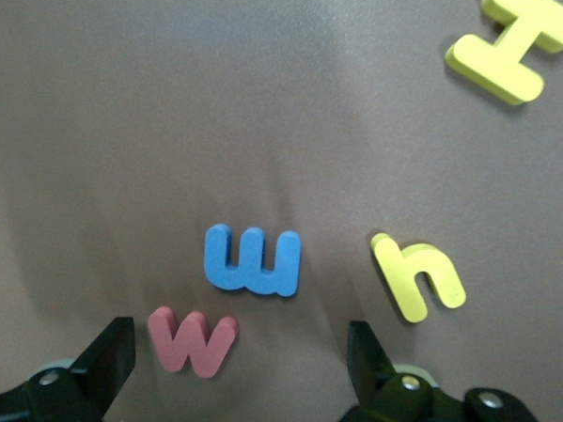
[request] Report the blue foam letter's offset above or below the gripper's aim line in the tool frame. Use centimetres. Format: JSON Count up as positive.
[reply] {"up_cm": 3.6}
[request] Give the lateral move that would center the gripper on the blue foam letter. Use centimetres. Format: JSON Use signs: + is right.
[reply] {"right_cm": 0.4}
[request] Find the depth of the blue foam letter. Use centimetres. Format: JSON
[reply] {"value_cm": 13.8}
